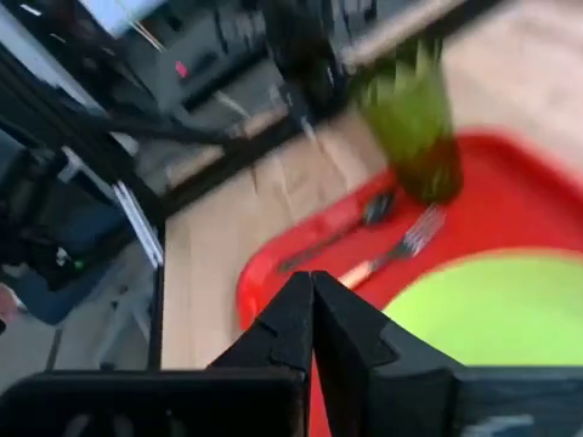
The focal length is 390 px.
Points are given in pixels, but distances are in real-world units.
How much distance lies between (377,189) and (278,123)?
0.948 ft

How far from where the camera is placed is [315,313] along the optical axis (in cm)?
8.6

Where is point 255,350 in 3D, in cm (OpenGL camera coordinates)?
(-0.6, -2.1, -6.3)

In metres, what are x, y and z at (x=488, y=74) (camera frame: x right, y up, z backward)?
(0.267, 0.195, -0.543)

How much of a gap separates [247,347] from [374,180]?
1.471 feet

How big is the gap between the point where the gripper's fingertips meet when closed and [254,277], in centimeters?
38.6

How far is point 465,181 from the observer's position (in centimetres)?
44.4

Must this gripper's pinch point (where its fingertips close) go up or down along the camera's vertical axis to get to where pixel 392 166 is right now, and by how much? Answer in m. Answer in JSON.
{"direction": "up", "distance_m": 0.075}

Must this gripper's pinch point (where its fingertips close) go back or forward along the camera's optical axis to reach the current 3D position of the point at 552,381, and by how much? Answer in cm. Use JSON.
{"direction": "back", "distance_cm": 7.4}

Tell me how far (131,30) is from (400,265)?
8.770 ft

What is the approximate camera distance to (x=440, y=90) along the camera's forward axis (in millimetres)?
361

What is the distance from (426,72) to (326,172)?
0.249 m

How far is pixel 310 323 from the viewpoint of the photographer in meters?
0.075

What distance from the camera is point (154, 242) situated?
65.8 centimetres

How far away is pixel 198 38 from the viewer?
3.701ft

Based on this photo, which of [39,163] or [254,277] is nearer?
[254,277]

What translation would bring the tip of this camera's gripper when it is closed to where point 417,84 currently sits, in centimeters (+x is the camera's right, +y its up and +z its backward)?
(10.3, 13.7, -24.0)

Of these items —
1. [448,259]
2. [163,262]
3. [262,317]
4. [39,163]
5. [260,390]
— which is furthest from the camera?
[39,163]

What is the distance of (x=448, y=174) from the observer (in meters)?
0.418

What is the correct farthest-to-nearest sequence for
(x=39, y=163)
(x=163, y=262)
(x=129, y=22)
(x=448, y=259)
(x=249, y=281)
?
(x=129, y=22) → (x=39, y=163) → (x=163, y=262) → (x=249, y=281) → (x=448, y=259)

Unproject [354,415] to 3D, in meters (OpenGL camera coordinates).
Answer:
(0.011, -0.034, -0.067)

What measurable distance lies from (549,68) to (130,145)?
62.9cm

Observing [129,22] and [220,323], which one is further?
[129,22]

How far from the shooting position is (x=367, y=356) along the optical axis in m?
0.062

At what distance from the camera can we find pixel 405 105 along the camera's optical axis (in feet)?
1.187

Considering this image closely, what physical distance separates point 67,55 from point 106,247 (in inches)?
105.91

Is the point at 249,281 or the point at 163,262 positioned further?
the point at 163,262
